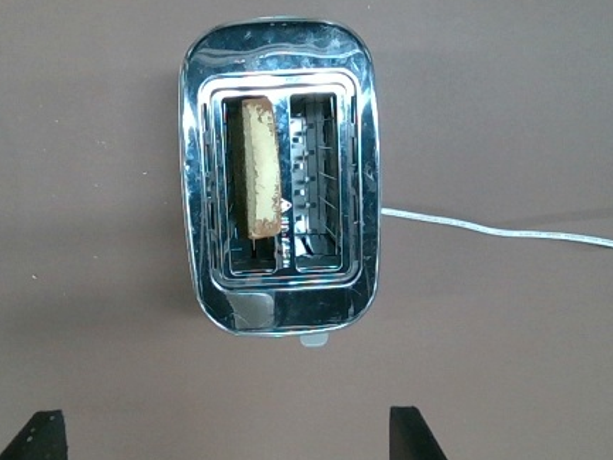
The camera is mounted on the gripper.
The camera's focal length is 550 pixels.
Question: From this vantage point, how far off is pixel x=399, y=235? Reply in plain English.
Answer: Around 62.9 cm.

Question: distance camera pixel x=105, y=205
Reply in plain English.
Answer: Close to 59.0 cm.

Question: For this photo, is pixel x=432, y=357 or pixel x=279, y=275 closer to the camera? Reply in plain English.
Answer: Pixel x=279, y=275.

